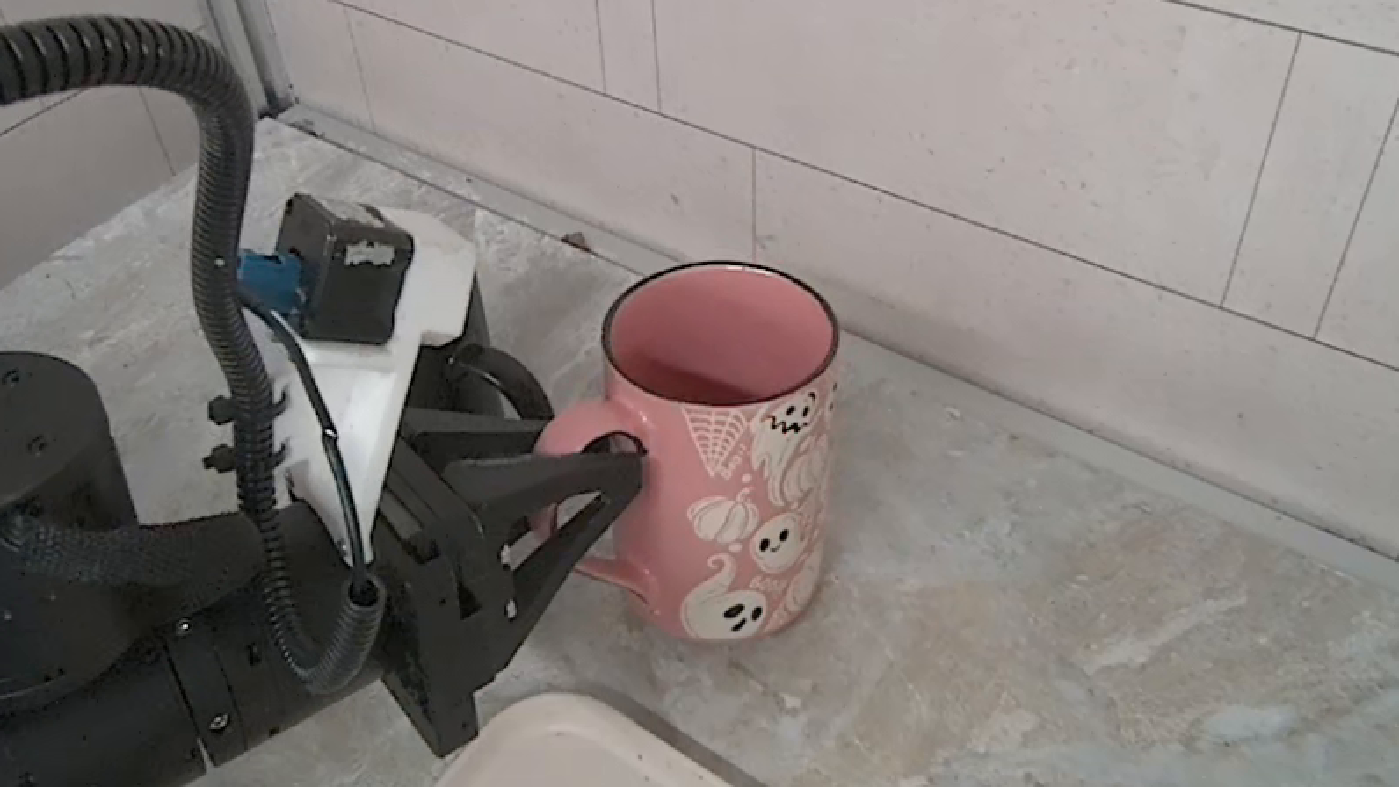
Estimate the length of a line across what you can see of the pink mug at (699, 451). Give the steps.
True size ~ 10.6 cm
Edge pixels: (540, 442), (831, 459)
Size in pixels = sqrt((831 - 540)**2 + (459 - 442)**2) = 291 px
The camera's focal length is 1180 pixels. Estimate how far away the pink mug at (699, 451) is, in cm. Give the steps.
Depth = focal length * true size / size in pixels = 1180 * 10.6 / 291 = 43.0 cm
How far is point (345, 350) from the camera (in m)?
0.30
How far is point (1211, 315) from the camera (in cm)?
50.7
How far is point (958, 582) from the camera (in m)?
0.51
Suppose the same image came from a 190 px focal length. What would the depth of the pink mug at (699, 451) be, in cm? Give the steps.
Depth = focal length * true size / size in pixels = 190 * 10.6 / 291 = 6.9 cm
